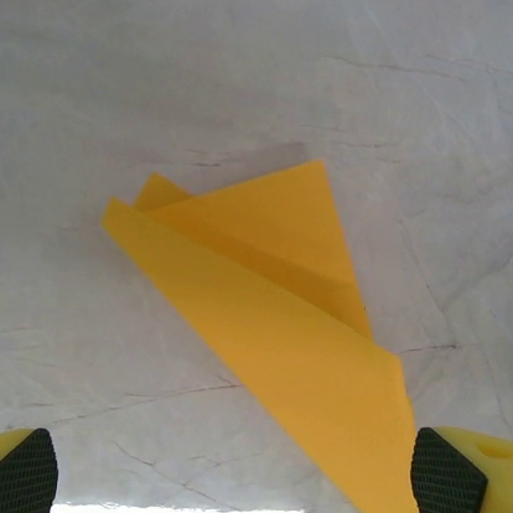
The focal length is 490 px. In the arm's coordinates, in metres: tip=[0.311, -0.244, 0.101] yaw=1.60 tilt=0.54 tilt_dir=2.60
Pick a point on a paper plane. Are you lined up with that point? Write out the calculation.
Paper plane: pixel (273, 306)
Where the gripper would land: (159, 368)
Error right in the picture: about 0.040 m
Error up in the picture: about 0.021 m
Picture right, in the arm's axes = (cos(yaw), sin(yaw)) = (cos(1.60), sin(1.60)) = (-0.029, 1.000)
Picture up, in the arm's axes = (-sin(yaw), cos(yaw)) = (-1.000, -0.029)
Move = error right * picture right + error up * picture up = 0.040 * (-0.029, 1.000) + 0.021 * (-1.000, -0.029) = (-0.022, 0.039) m
New position = tip + move = (0.311, -0.244) + (-0.022, 0.039) = (0.289, -0.205) m
Distance to move = sqrt((-0.022)^2 + 0.039^2) = 0.045 m
Lined up (within 0.02 m)? 0.045 >= 0.02, so no
